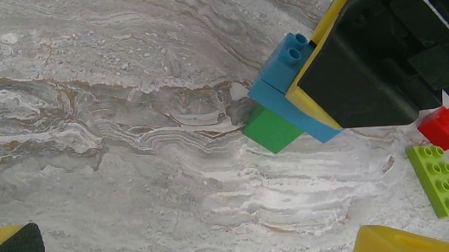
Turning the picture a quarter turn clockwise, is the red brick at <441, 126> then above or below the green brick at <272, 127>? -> Below.
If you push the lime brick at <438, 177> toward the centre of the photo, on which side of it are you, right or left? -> Right.
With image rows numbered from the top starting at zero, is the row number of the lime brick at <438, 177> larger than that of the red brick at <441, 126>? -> Yes.
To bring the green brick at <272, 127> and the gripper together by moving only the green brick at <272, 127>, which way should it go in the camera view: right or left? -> Left.
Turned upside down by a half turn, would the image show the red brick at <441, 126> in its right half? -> No.
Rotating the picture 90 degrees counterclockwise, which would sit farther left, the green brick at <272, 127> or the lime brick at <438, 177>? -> The green brick.
